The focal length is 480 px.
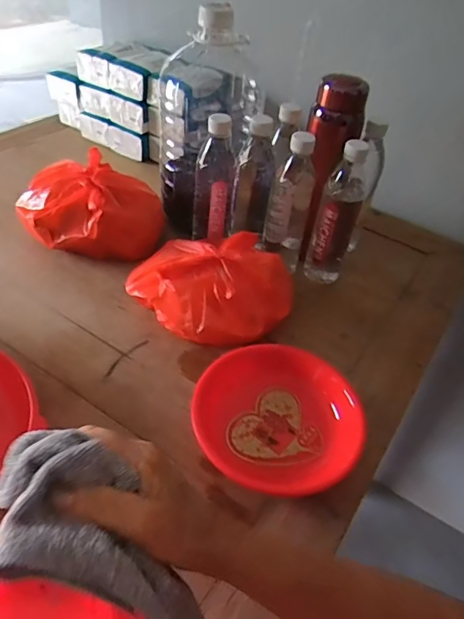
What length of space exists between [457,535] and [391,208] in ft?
3.060

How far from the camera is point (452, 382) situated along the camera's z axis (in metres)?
1.105

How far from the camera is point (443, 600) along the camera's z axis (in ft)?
1.043

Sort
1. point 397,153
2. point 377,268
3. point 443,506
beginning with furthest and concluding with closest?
1. point 443,506
2. point 397,153
3. point 377,268

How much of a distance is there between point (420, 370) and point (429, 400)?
0.600 m

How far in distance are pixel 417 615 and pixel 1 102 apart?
1.894 meters

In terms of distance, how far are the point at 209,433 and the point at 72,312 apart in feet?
0.922

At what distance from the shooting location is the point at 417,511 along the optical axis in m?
1.382

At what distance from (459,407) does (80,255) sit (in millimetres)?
927

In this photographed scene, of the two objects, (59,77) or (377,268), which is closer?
(377,268)

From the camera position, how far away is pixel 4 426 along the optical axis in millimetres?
506

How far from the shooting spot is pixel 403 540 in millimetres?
1322

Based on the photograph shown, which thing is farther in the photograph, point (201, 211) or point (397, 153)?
point (397, 153)

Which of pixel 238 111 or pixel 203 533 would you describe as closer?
pixel 203 533

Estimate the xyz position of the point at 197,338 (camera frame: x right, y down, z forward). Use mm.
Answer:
(-45, 38, 628)

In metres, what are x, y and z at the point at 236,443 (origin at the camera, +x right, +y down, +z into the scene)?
(0.005, 0.151, 0.537)

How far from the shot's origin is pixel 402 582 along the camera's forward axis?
0.319 metres

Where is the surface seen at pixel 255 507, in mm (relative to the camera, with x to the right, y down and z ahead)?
(24, 206, 495)

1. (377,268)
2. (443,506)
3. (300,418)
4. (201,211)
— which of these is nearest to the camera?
(300,418)

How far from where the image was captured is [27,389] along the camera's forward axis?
0.523 m

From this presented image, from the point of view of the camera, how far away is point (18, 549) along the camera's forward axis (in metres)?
0.235

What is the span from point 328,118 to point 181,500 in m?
0.541

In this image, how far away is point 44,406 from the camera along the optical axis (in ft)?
1.807
